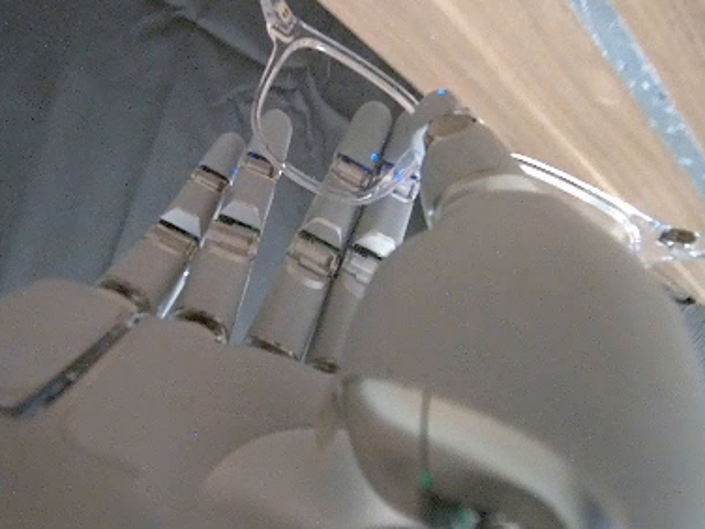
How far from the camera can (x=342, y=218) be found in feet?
0.441

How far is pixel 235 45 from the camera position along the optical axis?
367 millimetres

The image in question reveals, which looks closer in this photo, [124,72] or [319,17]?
[124,72]

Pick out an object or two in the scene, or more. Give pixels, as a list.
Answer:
- clear-framed glasses [317, 79]

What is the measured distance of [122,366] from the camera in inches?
2.45

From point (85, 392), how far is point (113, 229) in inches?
15.34

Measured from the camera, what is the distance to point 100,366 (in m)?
0.061

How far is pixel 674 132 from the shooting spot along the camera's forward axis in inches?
9.71

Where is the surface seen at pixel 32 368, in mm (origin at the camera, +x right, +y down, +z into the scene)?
(-48, 14, 57)

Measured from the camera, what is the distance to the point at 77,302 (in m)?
0.070

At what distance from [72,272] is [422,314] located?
0.441 meters

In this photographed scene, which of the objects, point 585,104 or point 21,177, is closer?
point 585,104

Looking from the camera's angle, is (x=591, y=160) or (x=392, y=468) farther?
(x=591, y=160)

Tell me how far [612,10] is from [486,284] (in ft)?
0.579

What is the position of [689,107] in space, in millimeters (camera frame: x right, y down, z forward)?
(155, -68, 218)

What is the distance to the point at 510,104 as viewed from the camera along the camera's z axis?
1.131ft

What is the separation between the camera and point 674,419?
56mm

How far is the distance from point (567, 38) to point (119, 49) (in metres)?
0.330
